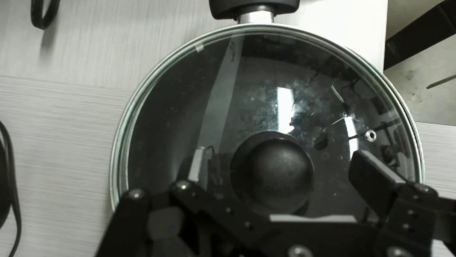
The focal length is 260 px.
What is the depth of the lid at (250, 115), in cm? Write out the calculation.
Physical span ≈ 23.4 cm
Endpoints: (132, 99), (417, 139)
Span in the image = √((417 − 132)² + (139 − 99)²) = 288 px
Depth = focal length × physical span ÷ span in the image = 260 × 23.4 ÷ 288 = 21.1 cm
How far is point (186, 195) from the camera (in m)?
0.109
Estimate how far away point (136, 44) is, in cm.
34.0
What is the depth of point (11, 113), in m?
0.341
